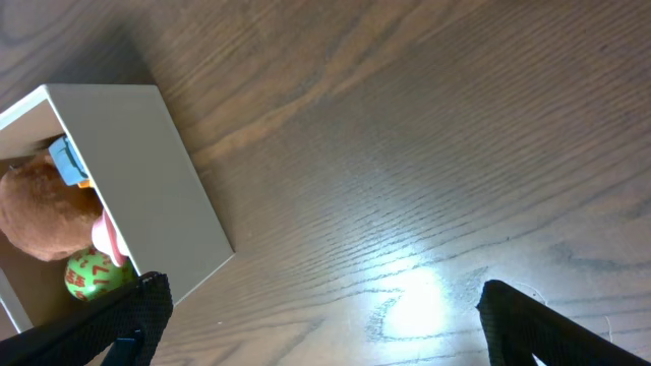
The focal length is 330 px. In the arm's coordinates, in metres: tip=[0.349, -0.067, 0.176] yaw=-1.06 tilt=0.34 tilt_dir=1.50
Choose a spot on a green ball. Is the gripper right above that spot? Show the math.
Green ball: at (94, 276)
Going straight down, the gripper lands at: (389, 170)
Offset right in the picture ≈ -0.278 m
Offset up in the picture ≈ -0.115 m
Picture right, in the arm's axes = (cos(yaw), sin(yaw)) = (cos(-1.06), sin(-1.06)) = (0.489, -0.872)
Picture up, in the arm's axes = (-sin(yaw), cos(yaw)) = (0.872, 0.489)
Move = offset right × picture right + offset up × picture up = -0.278 × (0.489, -0.872) + (-0.115) × (0.872, 0.489) = (-0.236, 0.186) m
Target = tip + move = (0.349, -0.067) + (-0.236, 0.186) = (0.113, 0.119) m
Distance to move = √((-0.236)² + 0.186²) = 0.300 m
Lined up (within 0.02 m)? 0.300 ≥ 0.02, so no
